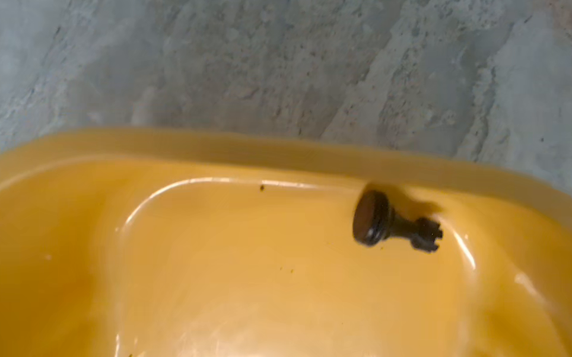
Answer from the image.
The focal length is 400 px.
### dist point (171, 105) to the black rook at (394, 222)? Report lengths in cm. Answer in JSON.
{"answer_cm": 8.4}

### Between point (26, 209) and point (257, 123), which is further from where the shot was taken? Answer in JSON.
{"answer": "point (257, 123)"}

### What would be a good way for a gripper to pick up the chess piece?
Grasp it gently across its narrow middle.

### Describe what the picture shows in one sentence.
A dark chess rook lies on its side in a yellow-orange container that sits on a grey, stone-like surface.

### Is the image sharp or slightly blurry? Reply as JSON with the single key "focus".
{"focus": "slightly blurry"}

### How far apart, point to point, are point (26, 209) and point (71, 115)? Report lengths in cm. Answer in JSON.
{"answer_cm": 5.8}

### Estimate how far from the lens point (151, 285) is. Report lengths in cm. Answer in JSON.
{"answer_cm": 14.8}

